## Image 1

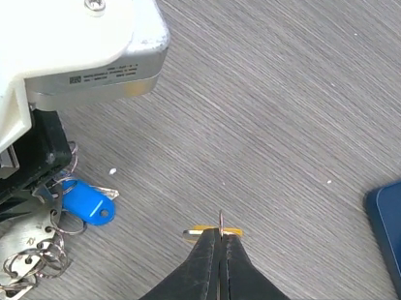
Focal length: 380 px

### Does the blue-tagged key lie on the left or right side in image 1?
left

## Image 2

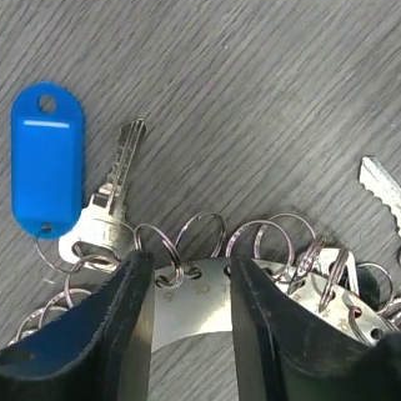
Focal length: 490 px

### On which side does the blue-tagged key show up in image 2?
left

